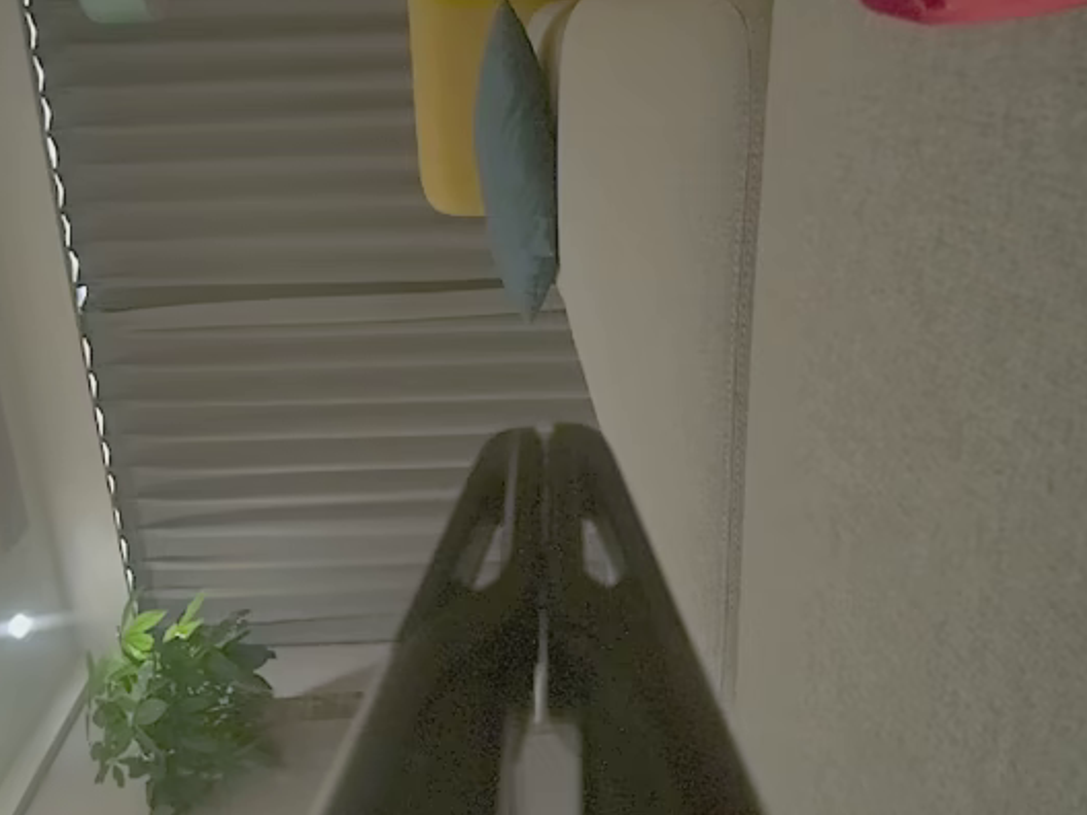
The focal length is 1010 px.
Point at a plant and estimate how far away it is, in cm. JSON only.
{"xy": [180, 694], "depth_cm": 357.7}
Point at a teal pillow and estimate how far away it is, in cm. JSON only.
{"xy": [519, 145], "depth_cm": 177.0}
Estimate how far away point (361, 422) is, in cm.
419.1
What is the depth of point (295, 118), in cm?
379.5
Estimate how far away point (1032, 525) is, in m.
0.209
